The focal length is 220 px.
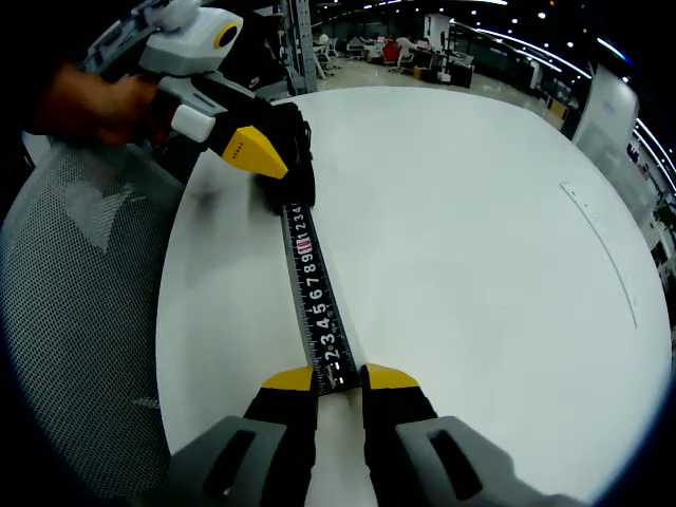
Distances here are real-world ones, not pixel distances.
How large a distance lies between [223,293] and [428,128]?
1.179 ft

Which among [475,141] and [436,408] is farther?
[475,141]

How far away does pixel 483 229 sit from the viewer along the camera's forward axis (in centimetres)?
17.8

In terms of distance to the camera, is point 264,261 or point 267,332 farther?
point 264,261

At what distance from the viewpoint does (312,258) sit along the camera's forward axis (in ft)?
0.504

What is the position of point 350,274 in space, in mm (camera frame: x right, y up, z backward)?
(6, -9, -161)

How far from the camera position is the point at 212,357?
0.130 metres

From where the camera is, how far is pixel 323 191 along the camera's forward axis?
0.211 metres

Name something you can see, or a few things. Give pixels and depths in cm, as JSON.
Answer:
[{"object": "numbered blade", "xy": [311, 281], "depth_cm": 14.1}, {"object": "case", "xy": [288, 157], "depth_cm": 15.7}]

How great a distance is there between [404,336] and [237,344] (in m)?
0.113

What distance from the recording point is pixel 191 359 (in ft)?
0.422

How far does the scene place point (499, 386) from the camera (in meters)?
0.107

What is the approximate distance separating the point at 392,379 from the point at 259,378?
0.087 meters

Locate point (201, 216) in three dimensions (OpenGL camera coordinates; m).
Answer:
(-0.156, 0.051, -0.209)

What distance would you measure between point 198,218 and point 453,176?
11.52 inches

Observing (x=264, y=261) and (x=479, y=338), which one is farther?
(x=264, y=261)

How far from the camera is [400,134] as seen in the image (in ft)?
0.904

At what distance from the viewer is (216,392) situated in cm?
11.7
